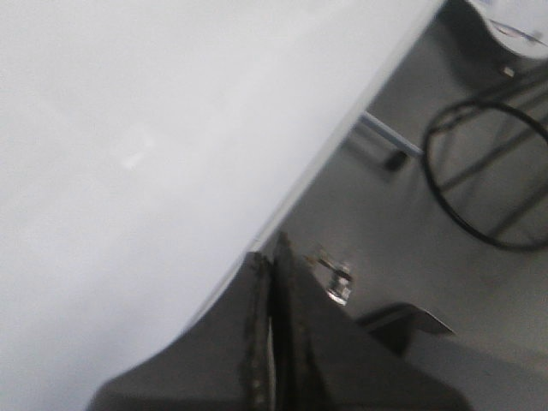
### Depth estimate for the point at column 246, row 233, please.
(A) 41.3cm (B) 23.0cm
(A)

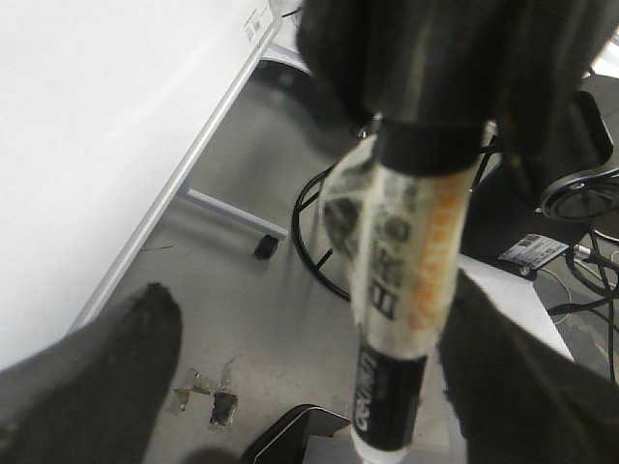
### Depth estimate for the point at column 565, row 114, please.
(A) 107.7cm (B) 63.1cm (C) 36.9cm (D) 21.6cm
(C)

